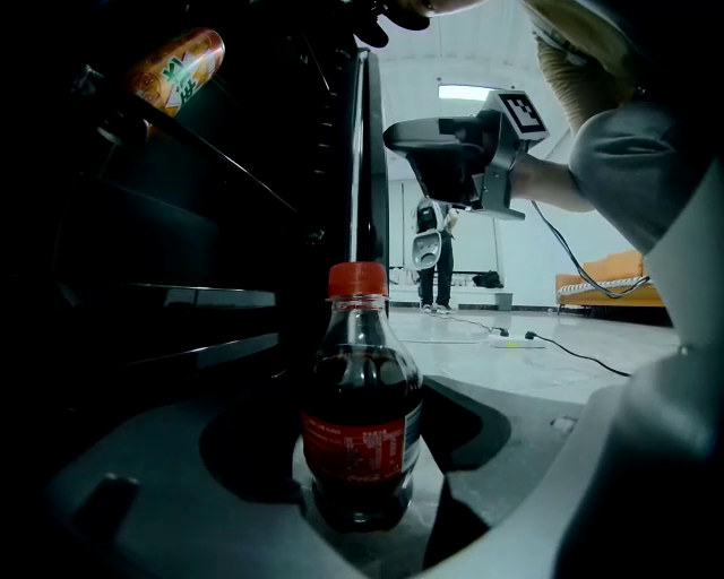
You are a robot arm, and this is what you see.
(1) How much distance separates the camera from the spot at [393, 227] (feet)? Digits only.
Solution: 10.8
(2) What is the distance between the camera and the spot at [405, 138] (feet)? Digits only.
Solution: 0.5
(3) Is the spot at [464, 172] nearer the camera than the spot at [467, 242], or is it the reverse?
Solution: spot at [464, 172]
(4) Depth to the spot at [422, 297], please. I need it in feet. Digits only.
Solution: 6.4
